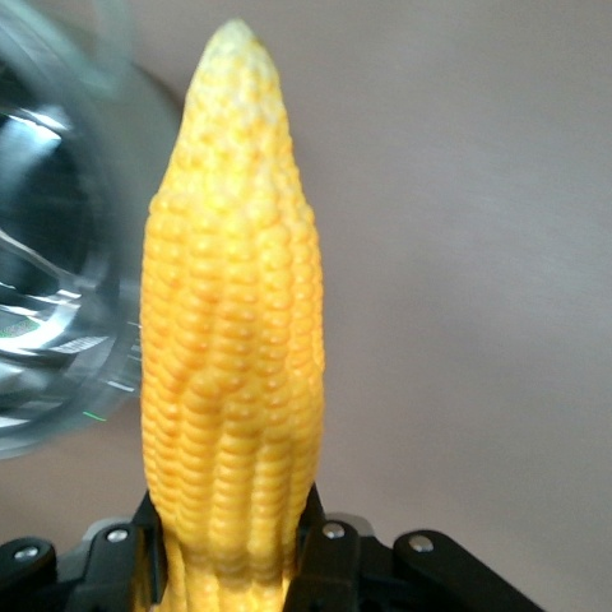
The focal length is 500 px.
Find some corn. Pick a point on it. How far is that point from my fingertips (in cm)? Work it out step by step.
Where the fingertips would meet: at (235, 487), depth ~ 16.4 cm
Corn: at (232, 400), depth ~ 10.0 cm
Forward = object depth - fingertip depth = 10.0 - 16.4 = -6.4 cm
Right of the fingertips ~ 0.4 cm
Down from the fingertips ~ -4.1 cm
Total distance = sqrt(forward**2 + right**2 + down**2) = sqrt((-6.4)**2 + 0.4**2 + (-4.1)**2) = 7.6 cm
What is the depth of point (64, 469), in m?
0.44
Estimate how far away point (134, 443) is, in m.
0.41
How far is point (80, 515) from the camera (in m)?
0.45
